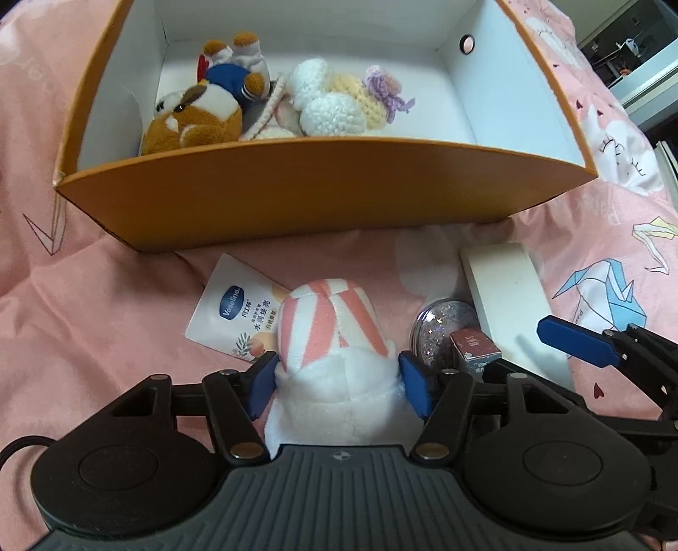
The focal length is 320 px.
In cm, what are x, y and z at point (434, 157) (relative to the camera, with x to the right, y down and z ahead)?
(4.1, -5.4, 12.5)

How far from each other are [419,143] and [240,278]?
0.132 meters

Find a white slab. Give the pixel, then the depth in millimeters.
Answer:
(509, 292), 211 millimeters

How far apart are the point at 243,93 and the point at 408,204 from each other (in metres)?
0.125

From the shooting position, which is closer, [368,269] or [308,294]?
[308,294]

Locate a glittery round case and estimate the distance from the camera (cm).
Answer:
(441, 331), 23.3 cm

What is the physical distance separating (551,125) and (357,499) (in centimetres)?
26.3

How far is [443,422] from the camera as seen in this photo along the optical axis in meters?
0.069

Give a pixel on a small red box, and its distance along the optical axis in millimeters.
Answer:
[475, 348], 180 millimeters

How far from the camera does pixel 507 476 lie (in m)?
0.048

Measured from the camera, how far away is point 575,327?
0.147 metres

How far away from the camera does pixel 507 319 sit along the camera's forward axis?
19.9 centimetres

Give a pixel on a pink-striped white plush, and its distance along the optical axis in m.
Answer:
(331, 339), 0.128 m

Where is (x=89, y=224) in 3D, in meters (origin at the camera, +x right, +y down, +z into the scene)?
(-0.161, -0.038, 0.153)

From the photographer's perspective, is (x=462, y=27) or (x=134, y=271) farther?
(x=462, y=27)

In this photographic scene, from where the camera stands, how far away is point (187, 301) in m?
0.175

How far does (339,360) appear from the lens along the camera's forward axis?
0.125 metres

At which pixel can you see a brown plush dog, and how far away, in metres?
(195, 121), 0.143 metres

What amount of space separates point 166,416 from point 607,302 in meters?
0.318

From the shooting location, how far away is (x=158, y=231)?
0.484 feet

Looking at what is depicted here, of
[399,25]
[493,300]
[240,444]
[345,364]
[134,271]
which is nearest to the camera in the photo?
[240,444]

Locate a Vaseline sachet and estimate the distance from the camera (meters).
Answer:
(235, 313), 0.182 meters

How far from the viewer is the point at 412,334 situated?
0.765 feet
